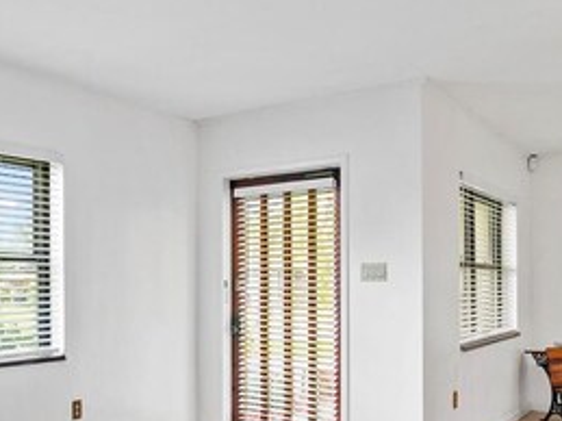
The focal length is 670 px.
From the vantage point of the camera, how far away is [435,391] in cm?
442

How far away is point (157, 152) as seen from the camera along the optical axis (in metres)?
4.79

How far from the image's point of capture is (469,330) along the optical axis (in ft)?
18.4

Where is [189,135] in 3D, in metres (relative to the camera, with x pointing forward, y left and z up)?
(5.15, 0.71, 0.56)

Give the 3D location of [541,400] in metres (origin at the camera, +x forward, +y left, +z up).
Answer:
(6.83, -2.36, -1.81)

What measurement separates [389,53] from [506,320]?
3536 mm

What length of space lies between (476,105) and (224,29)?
2.39 metres

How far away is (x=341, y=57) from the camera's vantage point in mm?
3939

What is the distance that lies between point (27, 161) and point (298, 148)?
1869mm

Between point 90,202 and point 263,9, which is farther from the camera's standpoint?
point 90,202

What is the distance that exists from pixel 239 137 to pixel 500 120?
201cm

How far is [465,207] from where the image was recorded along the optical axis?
18.3 ft

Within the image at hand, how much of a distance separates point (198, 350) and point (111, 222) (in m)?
1.33

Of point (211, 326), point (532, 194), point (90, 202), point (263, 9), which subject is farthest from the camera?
point (532, 194)

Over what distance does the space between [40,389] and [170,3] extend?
222 cm

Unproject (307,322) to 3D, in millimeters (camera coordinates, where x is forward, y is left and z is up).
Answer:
(4744, -155, -783)

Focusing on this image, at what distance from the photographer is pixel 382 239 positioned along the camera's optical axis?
4.45 m

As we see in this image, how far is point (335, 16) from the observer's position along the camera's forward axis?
3343 mm

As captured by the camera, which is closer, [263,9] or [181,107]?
[263,9]

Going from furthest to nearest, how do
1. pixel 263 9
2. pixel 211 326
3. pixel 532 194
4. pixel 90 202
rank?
pixel 532 194, pixel 211 326, pixel 90 202, pixel 263 9

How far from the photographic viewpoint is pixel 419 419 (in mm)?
4209

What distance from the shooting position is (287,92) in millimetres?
4588

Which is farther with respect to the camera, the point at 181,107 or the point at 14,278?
the point at 181,107
